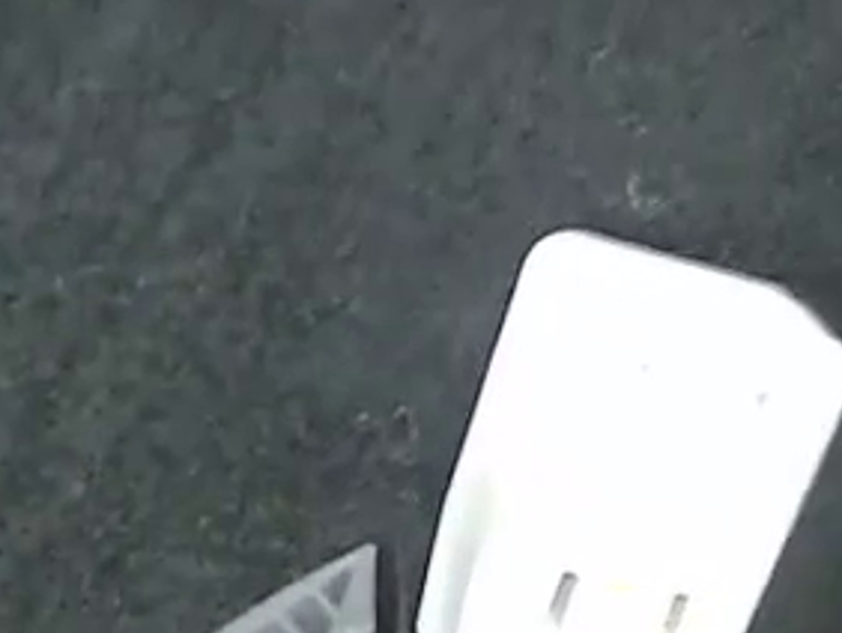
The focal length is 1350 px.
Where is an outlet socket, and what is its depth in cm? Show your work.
Position in the image: (634, 500)
Endpoints: (454, 466), (771, 572)
Size in pixels = √((771 - 454)² + (572 - 466)²) = 334 px
True size ≈ 3.4 cm
Distance from the camera = focal length · true size / size in pixels = 1350 · 3.4 / 334 = 13.7 cm
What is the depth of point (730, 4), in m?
0.133
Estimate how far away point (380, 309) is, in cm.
13.8
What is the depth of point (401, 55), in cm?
13.0
